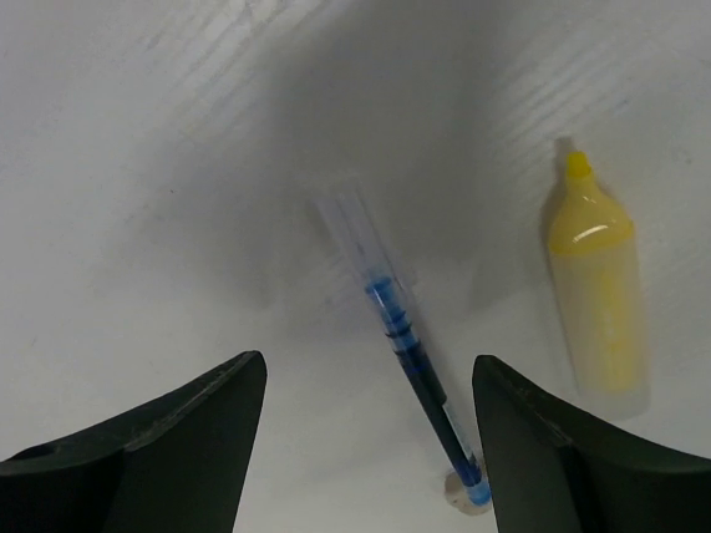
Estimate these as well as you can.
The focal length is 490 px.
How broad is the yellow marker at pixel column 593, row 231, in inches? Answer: 1.0
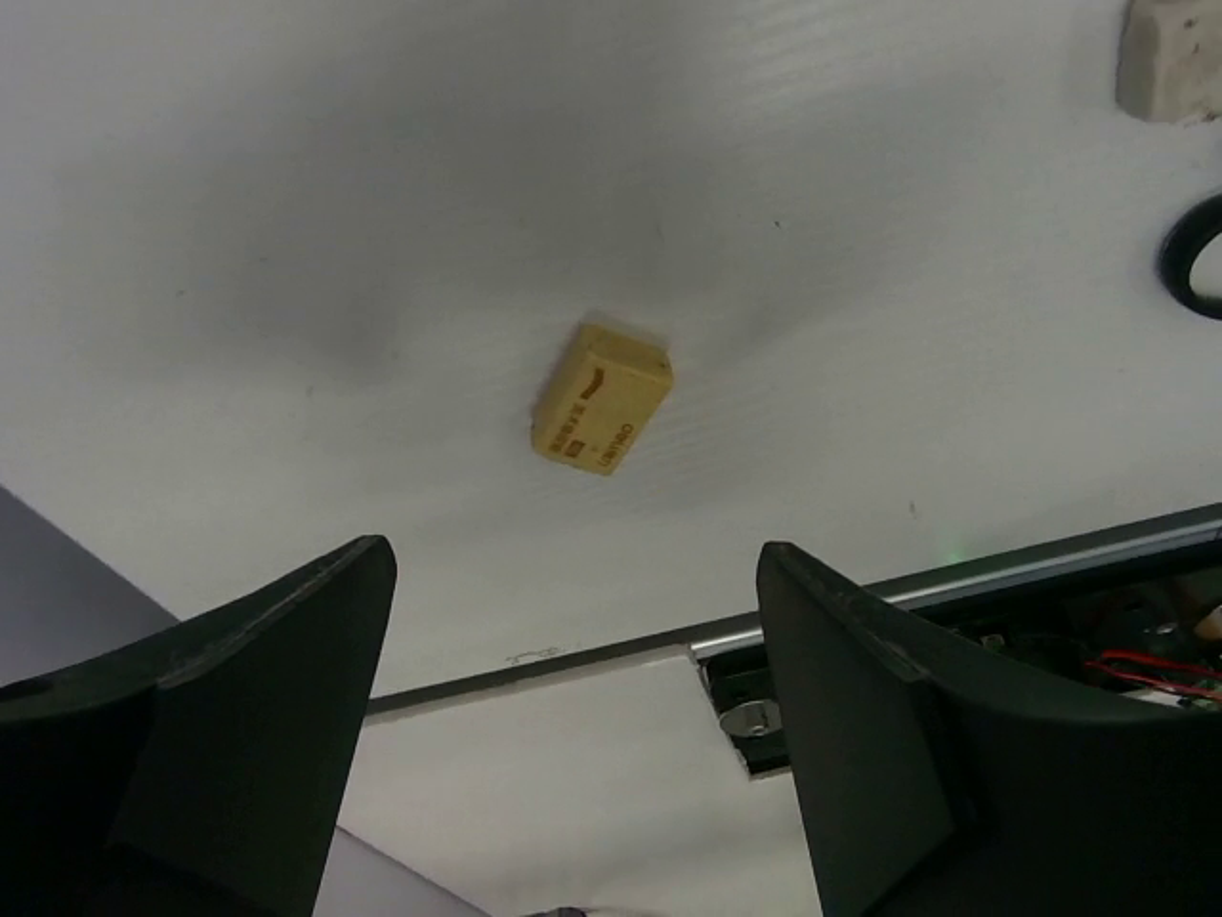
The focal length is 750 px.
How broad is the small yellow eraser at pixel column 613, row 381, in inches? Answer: 0.9
